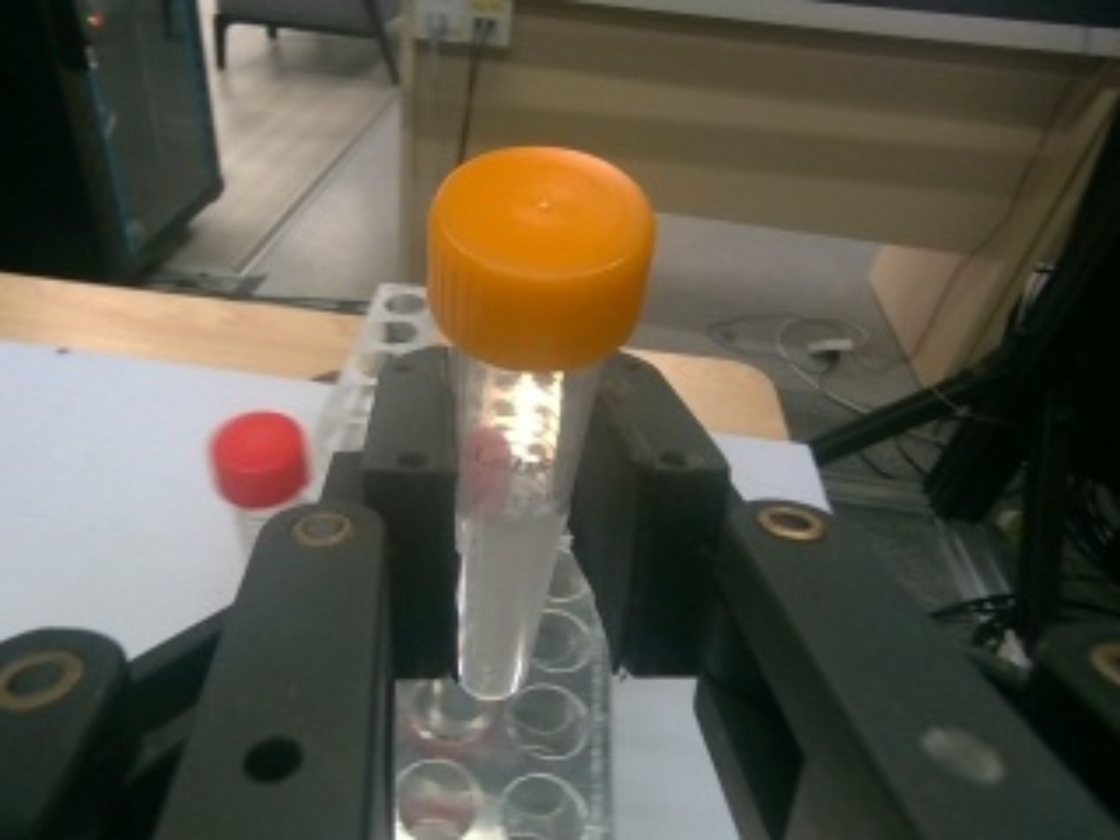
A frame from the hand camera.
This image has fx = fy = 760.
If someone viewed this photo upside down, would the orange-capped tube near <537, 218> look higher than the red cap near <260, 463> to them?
no

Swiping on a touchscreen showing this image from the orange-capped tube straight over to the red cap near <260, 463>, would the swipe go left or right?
left

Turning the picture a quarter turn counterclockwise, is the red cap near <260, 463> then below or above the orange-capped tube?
below

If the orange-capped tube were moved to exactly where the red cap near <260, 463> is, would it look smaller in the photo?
yes

